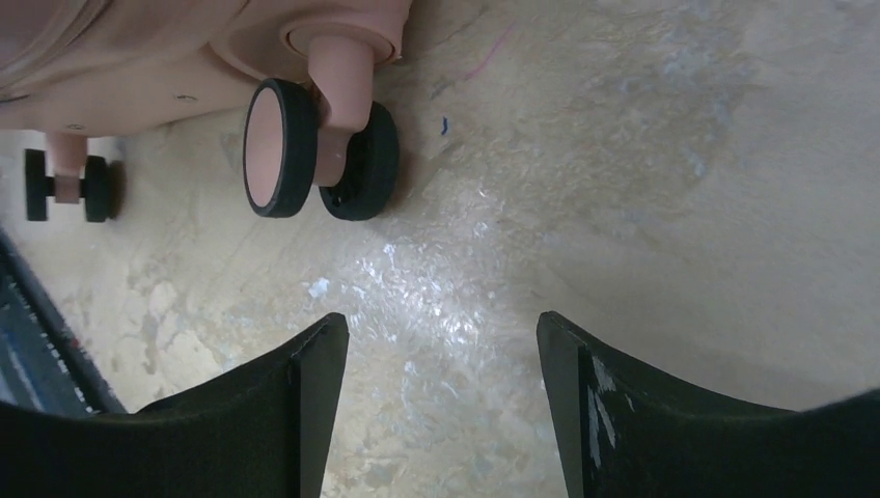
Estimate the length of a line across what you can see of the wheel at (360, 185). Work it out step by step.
True span: about 4.7 cm
Edge pixels: (340, 218), (395, 128)
Span in pixels = sqrt((395 - 340)^2 + (218 - 128)^2) = 105 px
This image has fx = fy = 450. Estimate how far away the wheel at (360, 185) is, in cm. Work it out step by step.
Distance = focal length * true span / span in pixels = 450 * 4.7 / 105 = 20.1 cm
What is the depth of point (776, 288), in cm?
12.7
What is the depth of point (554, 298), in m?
0.163
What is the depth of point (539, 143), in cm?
16.6
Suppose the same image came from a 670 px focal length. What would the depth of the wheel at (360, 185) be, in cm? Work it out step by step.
Distance = focal length * true span / span in pixels = 670 * 4.7 / 105 = 30.0 cm
